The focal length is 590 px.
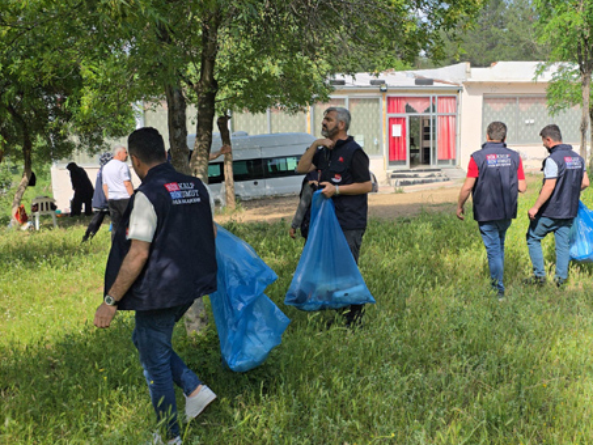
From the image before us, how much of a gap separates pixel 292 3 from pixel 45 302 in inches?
180

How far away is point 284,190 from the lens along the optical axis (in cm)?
1983

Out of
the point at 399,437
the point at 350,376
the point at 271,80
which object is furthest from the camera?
the point at 271,80

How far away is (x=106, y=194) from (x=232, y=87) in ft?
18.2

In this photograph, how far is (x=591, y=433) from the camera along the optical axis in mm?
3390

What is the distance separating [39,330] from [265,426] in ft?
9.40

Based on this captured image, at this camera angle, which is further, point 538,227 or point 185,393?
point 538,227

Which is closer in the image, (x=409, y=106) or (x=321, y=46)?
(x=321, y=46)

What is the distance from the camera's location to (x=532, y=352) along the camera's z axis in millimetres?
4526

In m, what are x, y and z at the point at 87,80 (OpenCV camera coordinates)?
(-3.82, -2.59, 10.69)

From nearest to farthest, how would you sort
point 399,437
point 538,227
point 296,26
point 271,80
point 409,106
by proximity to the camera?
point 399,437 → point 538,227 → point 296,26 → point 271,80 → point 409,106

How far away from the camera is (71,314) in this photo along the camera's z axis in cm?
606

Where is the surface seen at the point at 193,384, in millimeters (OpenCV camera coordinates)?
(-610, 953, 3489)

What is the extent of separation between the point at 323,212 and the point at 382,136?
21.0 metres

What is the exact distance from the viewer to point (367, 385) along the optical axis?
4.00 m

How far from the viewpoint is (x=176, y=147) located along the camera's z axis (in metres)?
5.51

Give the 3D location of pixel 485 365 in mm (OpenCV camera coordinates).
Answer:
(1391, 1056, 4350)

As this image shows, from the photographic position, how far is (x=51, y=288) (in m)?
7.22

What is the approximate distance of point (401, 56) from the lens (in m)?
10.5

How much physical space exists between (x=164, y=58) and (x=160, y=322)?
8.82ft

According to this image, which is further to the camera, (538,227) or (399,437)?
(538,227)

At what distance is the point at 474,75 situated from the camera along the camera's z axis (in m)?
25.7

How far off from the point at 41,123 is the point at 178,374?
13.0 metres
